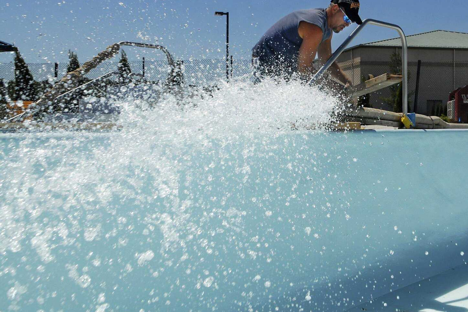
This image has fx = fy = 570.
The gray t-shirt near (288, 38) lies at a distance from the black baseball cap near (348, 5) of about 49 cm.
